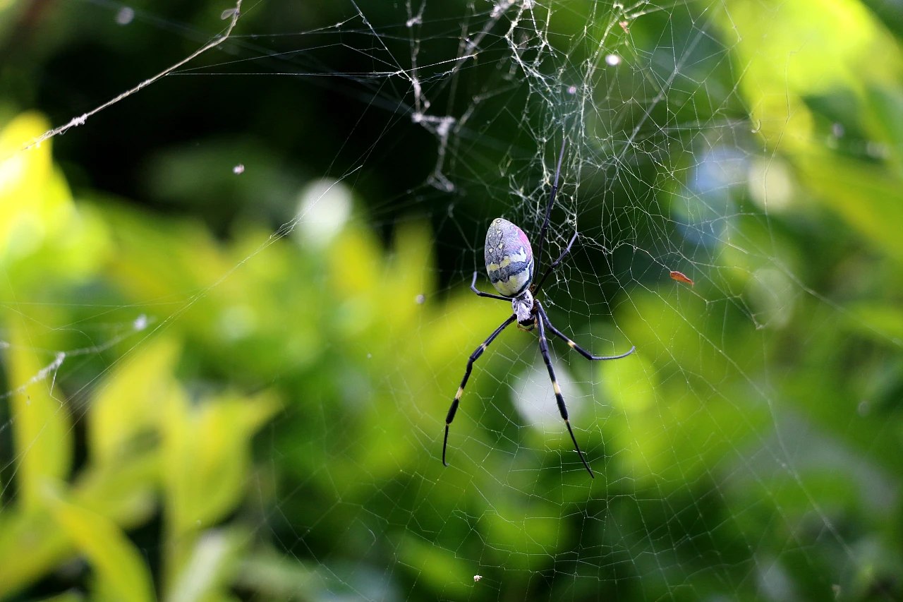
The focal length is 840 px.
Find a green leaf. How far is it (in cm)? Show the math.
Pixel: (132, 399)
Edges: (94, 457), (171, 339)
Apparent size = √((171 − 94)² + (457 − 339)²) = 141 px
Actual size ≈ 4.8 cm
Distance from the camera = focal length × actual size ÷ apparent size = 840 × 4.8 ÷ 141 = 28.6 cm
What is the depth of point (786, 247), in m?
0.317
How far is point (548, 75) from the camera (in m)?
0.326
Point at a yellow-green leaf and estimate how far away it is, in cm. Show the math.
Pixel: (37, 418)
Edges: (15, 320), (41, 504)
Apparent size = √((41 − 15)² + (504 − 320)²) = 186 px
Actual size ≈ 6.0 cm
Distance from the camera = focal length × actual size ÷ apparent size = 840 × 6.0 ÷ 186 = 27.1 cm
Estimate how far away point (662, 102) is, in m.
0.308
